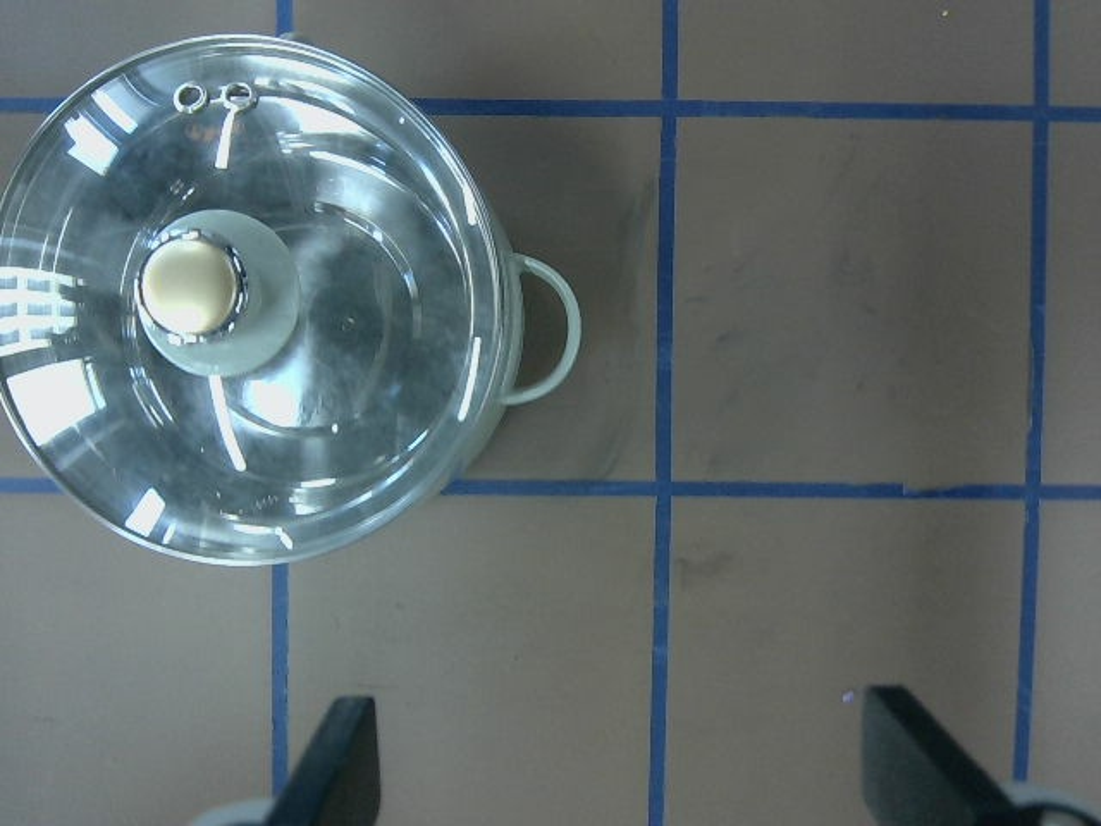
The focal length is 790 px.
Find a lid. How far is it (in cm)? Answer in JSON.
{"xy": [253, 357], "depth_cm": 33.0}
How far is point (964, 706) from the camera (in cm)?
50.9
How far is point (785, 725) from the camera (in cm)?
50.9
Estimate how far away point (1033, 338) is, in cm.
50.0
